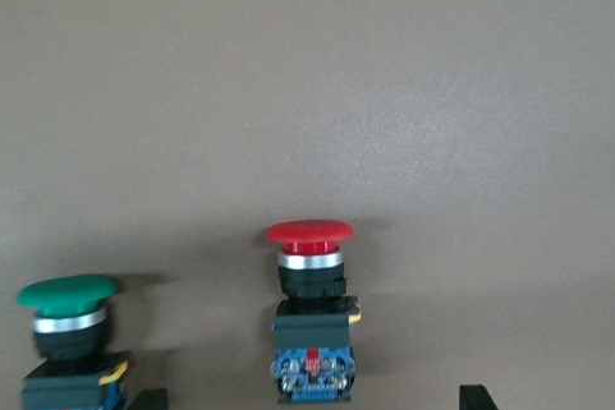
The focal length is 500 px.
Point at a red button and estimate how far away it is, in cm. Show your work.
Location: (311, 236)
Edges: (267, 237), (348, 237)
Span in the image = 348 − 267 = 81 px
True span ≈ 3.6 cm
Distance = focal length × true span ÷ span in the image = 500 × 3.6 ÷ 81 = 22.2 cm
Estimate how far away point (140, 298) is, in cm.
24.4
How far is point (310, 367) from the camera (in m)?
0.22
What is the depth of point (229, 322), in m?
0.25
